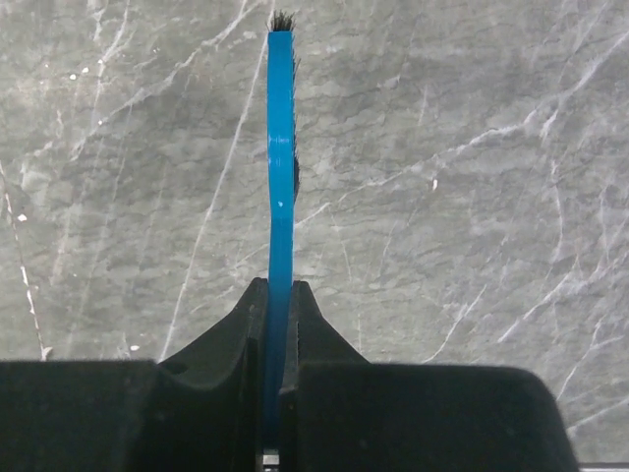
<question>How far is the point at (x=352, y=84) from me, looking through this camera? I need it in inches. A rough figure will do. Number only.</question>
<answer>12</answer>
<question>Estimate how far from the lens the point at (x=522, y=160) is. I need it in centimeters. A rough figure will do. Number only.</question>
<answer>33</answer>
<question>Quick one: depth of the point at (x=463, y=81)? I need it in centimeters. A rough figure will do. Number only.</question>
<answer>31</answer>
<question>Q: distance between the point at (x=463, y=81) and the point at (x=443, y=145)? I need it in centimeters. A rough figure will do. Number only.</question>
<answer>5</answer>
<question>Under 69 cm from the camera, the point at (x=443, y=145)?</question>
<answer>yep</answer>
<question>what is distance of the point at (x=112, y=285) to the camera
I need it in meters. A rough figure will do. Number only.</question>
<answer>0.35</answer>
